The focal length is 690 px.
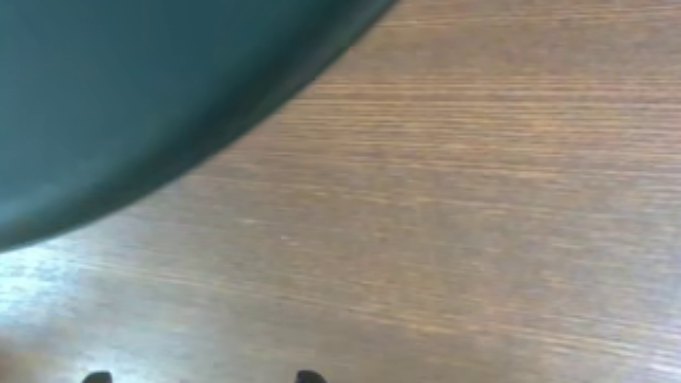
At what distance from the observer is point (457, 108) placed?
12.24 inches

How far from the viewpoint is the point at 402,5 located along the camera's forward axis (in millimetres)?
309

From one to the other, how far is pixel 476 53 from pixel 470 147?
0.040 metres

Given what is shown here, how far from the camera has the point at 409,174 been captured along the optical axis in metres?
0.324

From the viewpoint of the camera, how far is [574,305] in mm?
314

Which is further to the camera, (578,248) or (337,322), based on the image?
(337,322)

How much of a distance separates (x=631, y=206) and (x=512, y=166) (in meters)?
0.046

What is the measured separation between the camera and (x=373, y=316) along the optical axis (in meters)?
0.344

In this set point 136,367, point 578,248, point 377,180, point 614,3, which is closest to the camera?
point 614,3

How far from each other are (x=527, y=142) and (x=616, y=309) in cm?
7.7

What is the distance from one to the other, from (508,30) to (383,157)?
0.249 ft

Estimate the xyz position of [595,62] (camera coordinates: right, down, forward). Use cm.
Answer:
(9.8, -5.1, 29.1)

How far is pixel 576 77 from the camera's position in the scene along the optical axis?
0.967 ft

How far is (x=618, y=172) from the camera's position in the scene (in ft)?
0.978

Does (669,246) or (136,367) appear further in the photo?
(136,367)

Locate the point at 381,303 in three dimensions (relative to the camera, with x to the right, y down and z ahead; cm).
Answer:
(1.8, 5.3, 34.1)

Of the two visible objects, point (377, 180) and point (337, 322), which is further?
point (337, 322)

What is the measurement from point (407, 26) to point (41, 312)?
28.4 cm

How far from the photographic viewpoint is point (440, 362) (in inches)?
13.31

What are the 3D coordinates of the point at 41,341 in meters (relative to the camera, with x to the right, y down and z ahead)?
(-0.191, 0.098, 0.419)

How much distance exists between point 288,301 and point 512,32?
6.55 inches

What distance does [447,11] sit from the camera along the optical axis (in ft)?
0.997

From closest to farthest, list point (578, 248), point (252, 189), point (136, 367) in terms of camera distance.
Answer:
1. point (578, 248)
2. point (252, 189)
3. point (136, 367)
